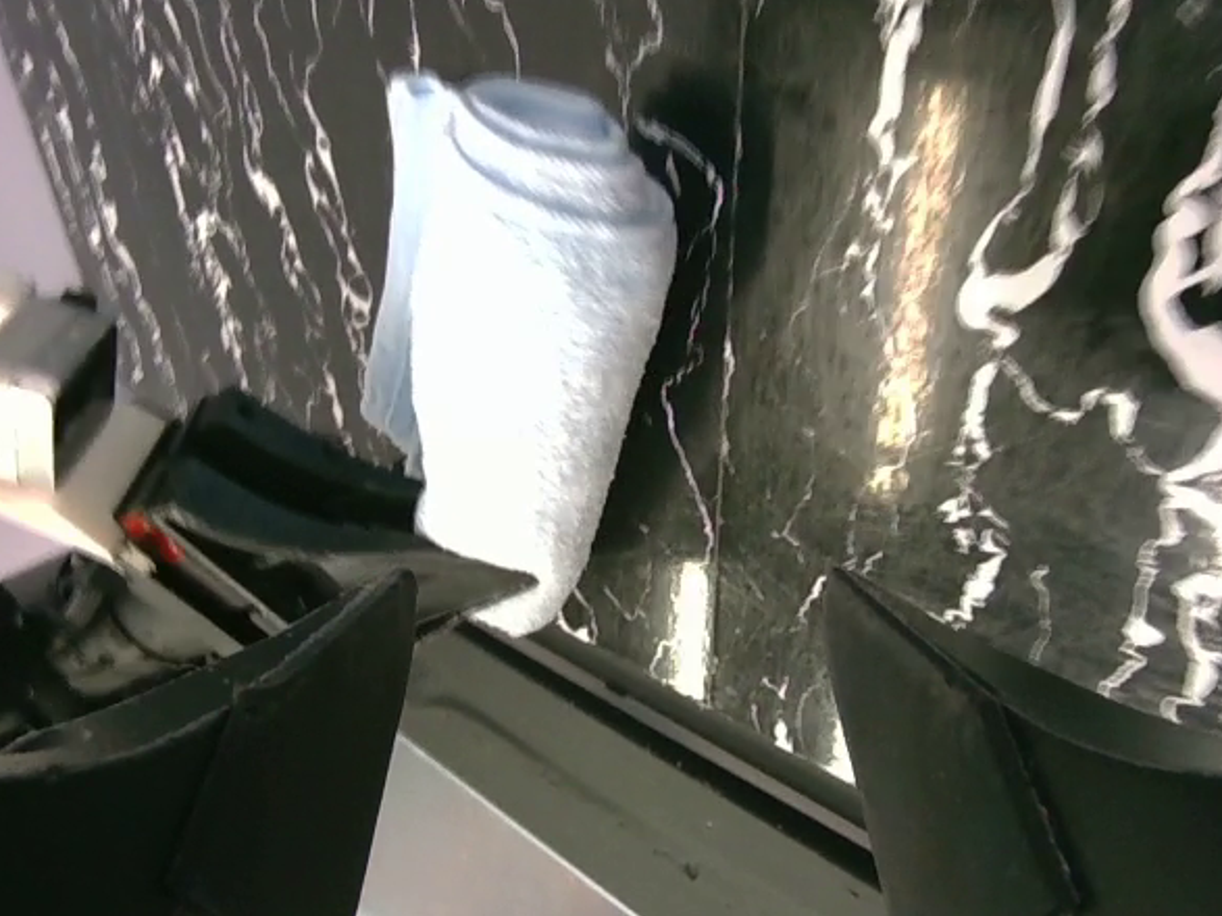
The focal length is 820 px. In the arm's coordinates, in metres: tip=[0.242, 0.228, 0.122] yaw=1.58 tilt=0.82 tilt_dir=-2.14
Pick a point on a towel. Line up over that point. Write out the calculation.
Towel: at (531, 242)
Where the gripper would land: (891, 412)
Gap right in the image ≈ -0.066 m
Gap up in the image ≈ 0.048 m
Image right, in the arm's axes = (cos(yaw), sin(yaw)) = (cos(1.58), sin(1.58)) = (-0.009, 1.000)
Image up, in the arm's axes = (-sin(yaw), cos(yaw)) = (-1.000, -0.009)
Move = gap right × image right + gap up × image up = -0.066 × (-0.009, 1.000) + 0.048 × (-1.000, -0.009) = (-0.047, -0.066) m
New position = tip + move = (0.242, 0.228) + (-0.047, -0.066) = (0.195, 0.162) m
Distance to move = √((-0.047)² + (-0.066)²) = 0.081 m
Already lined up (within 0.02 m)? 0.081 ≥ 0.02, so no
